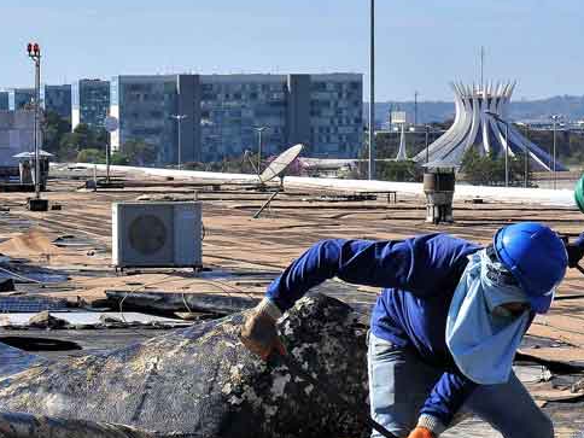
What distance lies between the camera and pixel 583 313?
18.5 metres

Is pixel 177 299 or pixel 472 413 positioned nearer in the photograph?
pixel 472 413

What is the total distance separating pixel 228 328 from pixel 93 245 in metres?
19.8

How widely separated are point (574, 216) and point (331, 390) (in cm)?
3148

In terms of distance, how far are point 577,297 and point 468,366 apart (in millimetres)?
13878

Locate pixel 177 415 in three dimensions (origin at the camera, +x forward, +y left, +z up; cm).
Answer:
(1011, 66, -114)

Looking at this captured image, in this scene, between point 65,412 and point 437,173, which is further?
point 437,173

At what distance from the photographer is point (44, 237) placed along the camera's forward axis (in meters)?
29.9

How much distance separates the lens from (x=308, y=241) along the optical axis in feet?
112

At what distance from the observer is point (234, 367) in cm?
1023

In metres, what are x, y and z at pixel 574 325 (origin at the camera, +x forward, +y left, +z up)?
(17.37, -2.76, -1.04)

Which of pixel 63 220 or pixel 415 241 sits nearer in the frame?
pixel 415 241

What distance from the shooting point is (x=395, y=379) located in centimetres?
666

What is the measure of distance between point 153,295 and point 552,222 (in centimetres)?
2171

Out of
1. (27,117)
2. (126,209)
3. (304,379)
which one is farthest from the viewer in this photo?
(27,117)

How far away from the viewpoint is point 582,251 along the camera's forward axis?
1016cm

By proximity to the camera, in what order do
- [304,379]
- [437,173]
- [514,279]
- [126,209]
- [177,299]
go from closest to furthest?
1. [514,279]
2. [304,379]
3. [177,299]
4. [126,209]
5. [437,173]

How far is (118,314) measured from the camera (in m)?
17.2

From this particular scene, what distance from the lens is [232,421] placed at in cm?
1004

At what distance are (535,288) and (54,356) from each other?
845 centimetres

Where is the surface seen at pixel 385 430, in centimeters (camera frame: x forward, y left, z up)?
(658, -35, -79)

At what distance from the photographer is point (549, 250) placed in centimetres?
623

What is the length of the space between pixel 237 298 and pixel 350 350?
768 centimetres
